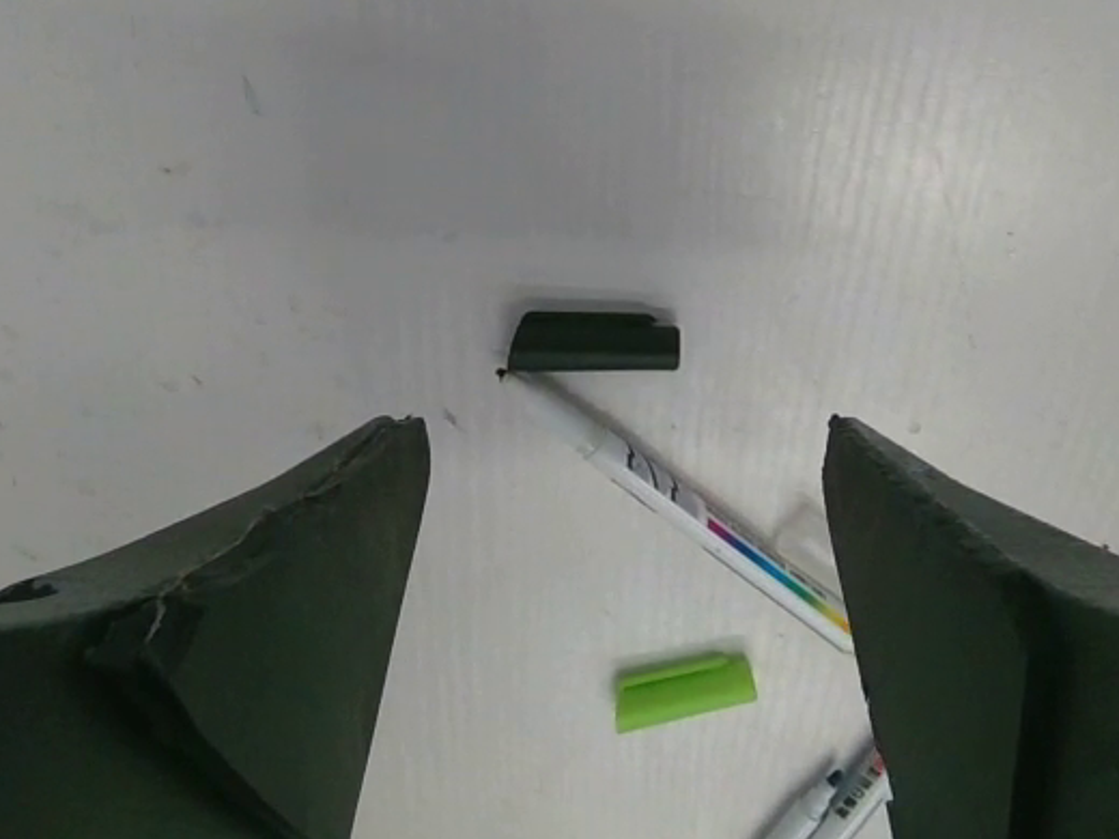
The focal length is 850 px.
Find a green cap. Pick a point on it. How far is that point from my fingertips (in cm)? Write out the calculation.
Where the fingertips would meet: pixel (621, 435), depth ≈ 14.9 cm
Green cap: pixel (687, 691), depth ≈ 24.0 cm
Forward = object depth − fingertip depth = 24.0 − 14.9 = 9.1 cm
Right of the fingertips ≈ 1.9 cm
Down from the fingertips ≈ 8.4 cm
Total distance = √(forward² + right² + down²) = √(9.1² + 1.9² + 8.4²) = 12.5 cm
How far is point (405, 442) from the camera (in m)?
0.137
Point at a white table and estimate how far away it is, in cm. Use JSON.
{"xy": [900, 67], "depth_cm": 18.9}
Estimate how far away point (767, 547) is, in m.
0.228
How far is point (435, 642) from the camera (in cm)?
24.4
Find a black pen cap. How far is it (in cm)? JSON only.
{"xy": [595, 340], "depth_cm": 20.3}
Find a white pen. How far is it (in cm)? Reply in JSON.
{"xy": [685, 510], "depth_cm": 21.8}
